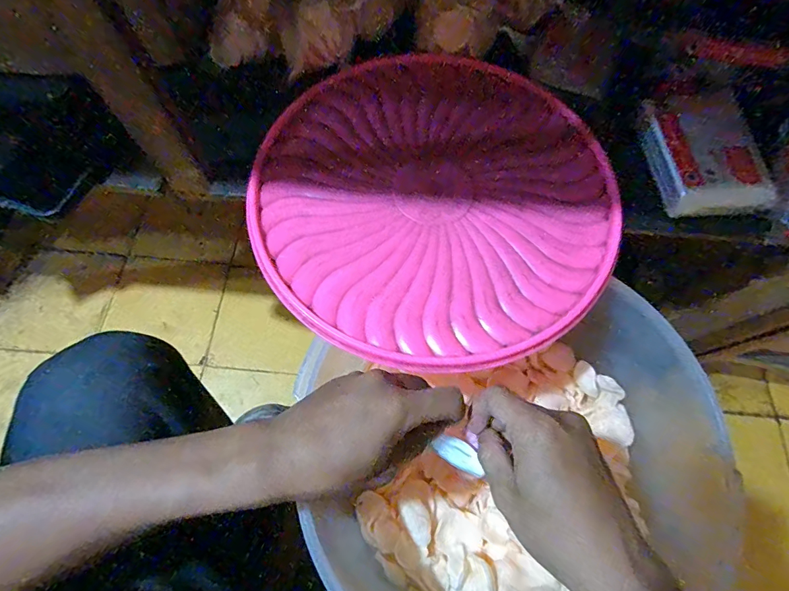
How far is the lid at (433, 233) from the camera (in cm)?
38.5
